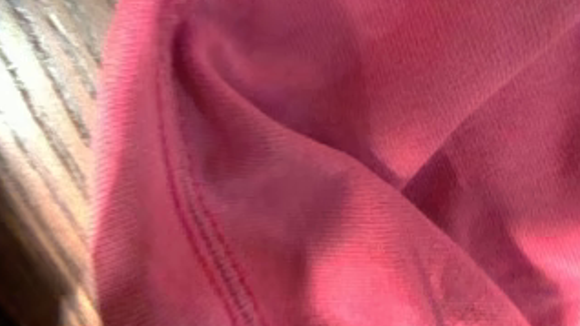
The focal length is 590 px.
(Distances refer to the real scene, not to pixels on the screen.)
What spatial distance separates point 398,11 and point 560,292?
0.082 metres

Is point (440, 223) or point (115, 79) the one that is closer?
point (115, 79)

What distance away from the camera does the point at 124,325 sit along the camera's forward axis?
0.095m

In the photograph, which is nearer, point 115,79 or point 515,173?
point 115,79

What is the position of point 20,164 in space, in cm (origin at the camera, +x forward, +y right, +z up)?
(11.2, -5.2, 0.0)

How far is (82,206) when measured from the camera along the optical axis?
4.67 inches

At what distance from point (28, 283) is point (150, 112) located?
0.061 m

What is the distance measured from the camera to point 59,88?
0.344 ft

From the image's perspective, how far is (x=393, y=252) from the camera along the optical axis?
113 millimetres

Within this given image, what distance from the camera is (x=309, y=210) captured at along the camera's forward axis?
0.112 metres

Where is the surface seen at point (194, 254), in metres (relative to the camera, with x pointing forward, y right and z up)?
(0.103, -0.017, -0.016)

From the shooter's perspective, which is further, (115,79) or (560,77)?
(560,77)

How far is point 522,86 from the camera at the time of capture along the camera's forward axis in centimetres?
11.3

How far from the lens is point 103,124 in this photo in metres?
0.091

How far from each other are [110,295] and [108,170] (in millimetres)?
21

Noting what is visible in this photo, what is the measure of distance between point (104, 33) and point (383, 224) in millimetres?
61

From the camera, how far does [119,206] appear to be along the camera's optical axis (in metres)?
0.092

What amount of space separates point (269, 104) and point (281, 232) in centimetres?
2.5

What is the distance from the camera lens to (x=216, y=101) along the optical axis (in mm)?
101

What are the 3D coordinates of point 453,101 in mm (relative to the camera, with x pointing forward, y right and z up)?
(108, 29, 11)

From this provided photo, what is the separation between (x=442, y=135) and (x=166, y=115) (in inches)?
2.03
